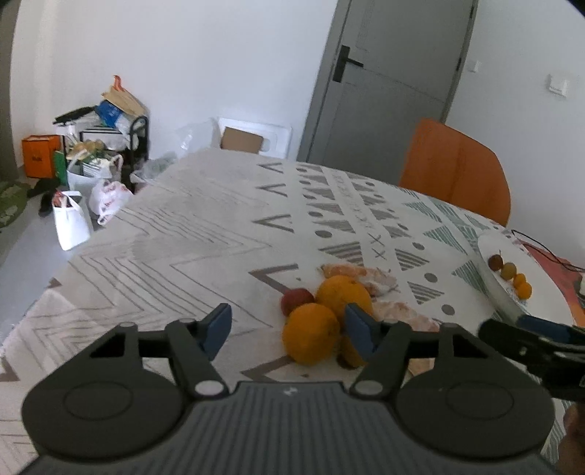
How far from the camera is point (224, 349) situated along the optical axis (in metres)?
0.164

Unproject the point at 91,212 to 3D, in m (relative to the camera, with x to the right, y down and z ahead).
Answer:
(-1.101, -0.175, 1.205)

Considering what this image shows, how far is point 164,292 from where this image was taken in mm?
187

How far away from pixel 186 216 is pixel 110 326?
148mm

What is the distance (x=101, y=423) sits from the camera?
3.8 centimetres

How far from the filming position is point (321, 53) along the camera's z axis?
129.2 centimetres

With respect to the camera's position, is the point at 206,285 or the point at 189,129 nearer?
the point at 206,285

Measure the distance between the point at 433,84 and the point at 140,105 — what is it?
1.904 metres

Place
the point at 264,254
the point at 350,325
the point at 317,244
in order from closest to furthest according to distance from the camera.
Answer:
the point at 350,325
the point at 264,254
the point at 317,244

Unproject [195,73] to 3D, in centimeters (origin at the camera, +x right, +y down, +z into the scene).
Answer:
(-58.1, -103.7, 134.6)

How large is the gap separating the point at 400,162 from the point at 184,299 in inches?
70.72

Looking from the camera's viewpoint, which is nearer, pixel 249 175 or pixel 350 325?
pixel 350 325

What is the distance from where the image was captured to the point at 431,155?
0.684m

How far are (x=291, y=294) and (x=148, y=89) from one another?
1811mm

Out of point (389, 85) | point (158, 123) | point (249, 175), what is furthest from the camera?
point (158, 123)

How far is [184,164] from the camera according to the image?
38.1 centimetres

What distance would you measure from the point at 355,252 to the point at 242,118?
1514mm

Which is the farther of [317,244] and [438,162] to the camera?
[438,162]

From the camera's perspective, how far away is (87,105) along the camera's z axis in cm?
134.8

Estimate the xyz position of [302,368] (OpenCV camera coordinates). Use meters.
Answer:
(0.008, 0.082, 0.167)

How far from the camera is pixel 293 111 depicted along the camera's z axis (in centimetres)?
150.9

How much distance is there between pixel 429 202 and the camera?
1.593 feet

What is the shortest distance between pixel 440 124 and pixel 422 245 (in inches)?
23.49
